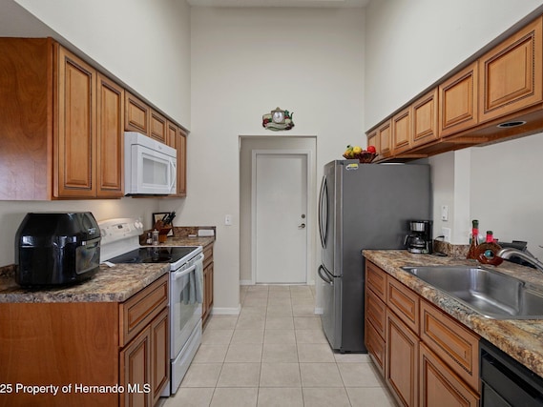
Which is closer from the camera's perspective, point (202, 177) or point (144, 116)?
point (144, 116)

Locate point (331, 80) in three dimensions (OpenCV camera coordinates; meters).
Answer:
(0.70, -1.43, 3.43)

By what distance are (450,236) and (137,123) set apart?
251cm

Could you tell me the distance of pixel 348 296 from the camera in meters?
2.52

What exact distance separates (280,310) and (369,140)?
225 cm

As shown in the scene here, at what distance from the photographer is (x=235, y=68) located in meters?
3.45

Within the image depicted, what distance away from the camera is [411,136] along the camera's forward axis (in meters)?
2.24

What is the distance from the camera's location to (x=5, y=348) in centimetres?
141

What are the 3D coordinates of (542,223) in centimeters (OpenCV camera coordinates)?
(172, 13, 182)

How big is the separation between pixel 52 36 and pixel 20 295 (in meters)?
1.22

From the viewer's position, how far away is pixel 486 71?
1.44 meters

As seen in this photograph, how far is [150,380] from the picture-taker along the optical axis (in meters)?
1.73

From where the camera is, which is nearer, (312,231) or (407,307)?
(407,307)

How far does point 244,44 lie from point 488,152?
274 centimetres

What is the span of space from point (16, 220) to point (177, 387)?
1.46 m

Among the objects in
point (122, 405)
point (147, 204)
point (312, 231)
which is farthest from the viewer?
point (312, 231)

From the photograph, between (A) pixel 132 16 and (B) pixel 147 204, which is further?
(B) pixel 147 204

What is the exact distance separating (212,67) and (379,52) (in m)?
1.83

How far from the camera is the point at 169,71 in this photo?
9.21 feet

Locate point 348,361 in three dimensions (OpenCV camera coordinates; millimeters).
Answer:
(643, 1312, 2438)

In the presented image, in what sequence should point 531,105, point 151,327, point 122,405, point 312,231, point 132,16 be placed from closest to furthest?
point 531,105 → point 122,405 → point 151,327 → point 132,16 → point 312,231

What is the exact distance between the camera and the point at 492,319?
105 centimetres

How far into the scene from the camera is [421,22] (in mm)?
2067
